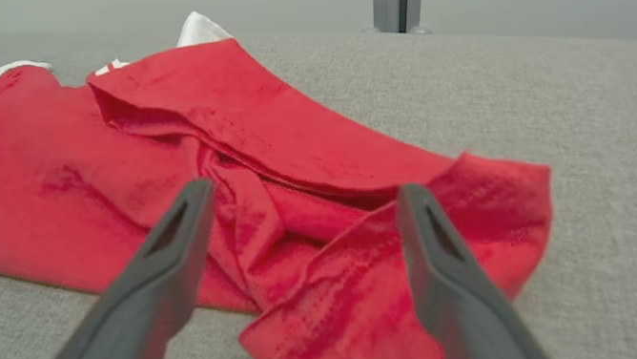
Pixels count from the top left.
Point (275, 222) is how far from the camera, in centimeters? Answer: I'd estimate 16.3 centimeters.
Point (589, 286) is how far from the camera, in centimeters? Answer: I'd estimate 16.6 centimeters.
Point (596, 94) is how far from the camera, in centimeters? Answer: I'd estimate 26.5 centimeters.
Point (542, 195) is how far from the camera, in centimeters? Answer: I'd estimate 14.1 centimeters.
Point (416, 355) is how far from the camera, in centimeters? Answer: I'd estimate 12.6 centimeters.
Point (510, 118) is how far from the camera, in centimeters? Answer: I'd estimate 24.8 centimeters.
